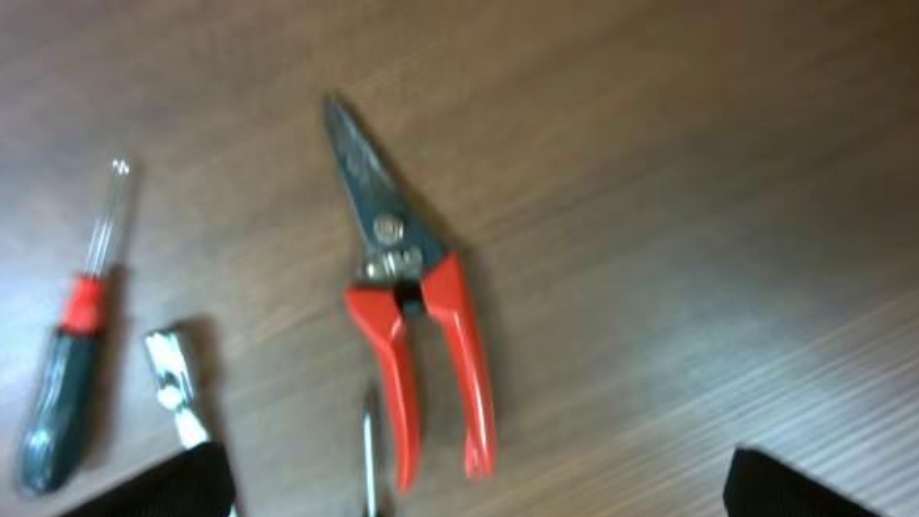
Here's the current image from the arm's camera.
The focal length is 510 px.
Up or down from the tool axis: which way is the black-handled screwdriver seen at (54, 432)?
Go down.
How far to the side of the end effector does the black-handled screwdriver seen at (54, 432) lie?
179 millimeters to the left or so.
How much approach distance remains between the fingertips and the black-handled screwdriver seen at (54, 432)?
Approx. 94 millimeters.
